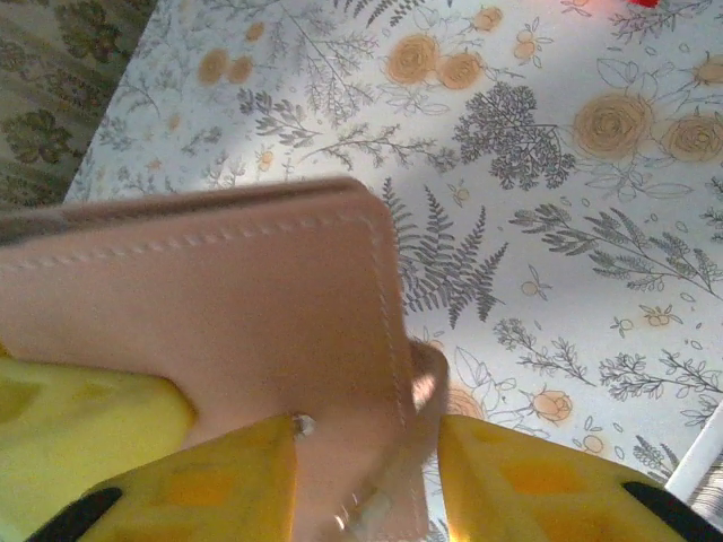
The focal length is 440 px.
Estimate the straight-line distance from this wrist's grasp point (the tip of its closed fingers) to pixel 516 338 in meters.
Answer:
0.181

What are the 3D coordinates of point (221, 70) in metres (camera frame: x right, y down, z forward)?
(-0.137, -0.192, 0.419)

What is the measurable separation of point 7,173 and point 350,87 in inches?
17.71

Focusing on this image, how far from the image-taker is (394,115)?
0.319m

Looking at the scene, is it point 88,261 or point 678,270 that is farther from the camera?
point 678,270

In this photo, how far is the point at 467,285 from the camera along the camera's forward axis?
0.272 meters

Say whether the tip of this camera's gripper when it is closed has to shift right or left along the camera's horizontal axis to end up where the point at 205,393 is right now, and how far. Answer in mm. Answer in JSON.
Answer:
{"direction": "left", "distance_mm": 33}

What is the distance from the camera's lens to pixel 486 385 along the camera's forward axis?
0.255 meters

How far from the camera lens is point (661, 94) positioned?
241 millimetres

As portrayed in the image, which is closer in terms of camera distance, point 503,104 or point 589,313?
point 589,313

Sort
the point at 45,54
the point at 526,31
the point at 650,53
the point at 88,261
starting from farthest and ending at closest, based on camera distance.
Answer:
the point at 45,54 → the point at 526,31 → the point at 650,53 → the point at 88,261

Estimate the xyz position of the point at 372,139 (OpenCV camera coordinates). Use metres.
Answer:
(0.005, -0.096, 0.324)

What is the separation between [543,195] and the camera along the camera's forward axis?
260 mm

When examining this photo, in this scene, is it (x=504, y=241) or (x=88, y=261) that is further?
(x=504, y=241)

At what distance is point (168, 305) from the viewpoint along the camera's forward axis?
7.5cm

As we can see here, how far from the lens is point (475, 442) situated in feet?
0.251

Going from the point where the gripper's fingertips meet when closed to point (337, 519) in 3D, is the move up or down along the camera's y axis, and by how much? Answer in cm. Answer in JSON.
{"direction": "down", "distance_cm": 2.7}

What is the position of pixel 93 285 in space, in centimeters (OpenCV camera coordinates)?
(-4.5, 0.2, 7.3)

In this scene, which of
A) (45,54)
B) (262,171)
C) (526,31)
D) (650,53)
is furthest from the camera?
(45,54)

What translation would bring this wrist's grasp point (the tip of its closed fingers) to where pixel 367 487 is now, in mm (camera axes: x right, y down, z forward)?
(-1, 15, 8)

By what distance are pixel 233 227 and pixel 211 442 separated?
1.55 inches

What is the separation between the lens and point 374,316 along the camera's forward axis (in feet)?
0.253

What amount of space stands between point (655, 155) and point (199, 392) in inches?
10.15

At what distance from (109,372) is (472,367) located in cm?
21.3

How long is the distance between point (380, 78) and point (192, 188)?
19.9 cm

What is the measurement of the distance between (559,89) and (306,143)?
0.613ft

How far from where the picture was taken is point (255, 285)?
7.3 cm
